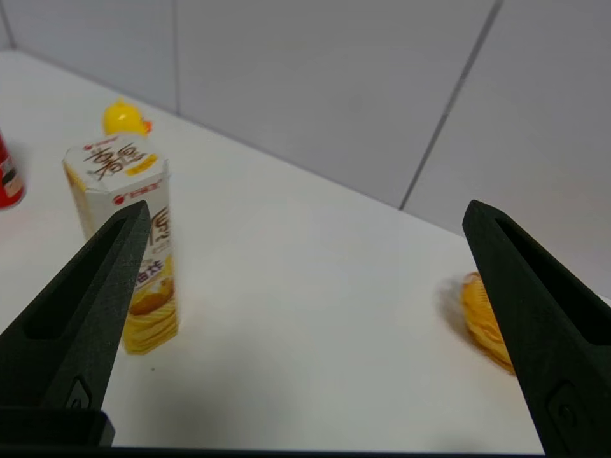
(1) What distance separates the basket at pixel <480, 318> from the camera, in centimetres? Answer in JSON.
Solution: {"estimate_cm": 45.2}
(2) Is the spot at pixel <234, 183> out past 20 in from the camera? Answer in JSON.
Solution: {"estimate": true}
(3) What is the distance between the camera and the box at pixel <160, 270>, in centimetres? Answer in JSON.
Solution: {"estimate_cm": 32.7}
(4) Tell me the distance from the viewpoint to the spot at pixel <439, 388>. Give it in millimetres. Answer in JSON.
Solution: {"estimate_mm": 432}
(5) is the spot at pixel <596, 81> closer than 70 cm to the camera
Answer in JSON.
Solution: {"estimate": true}
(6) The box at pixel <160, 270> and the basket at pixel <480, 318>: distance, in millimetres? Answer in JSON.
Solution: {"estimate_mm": 333}
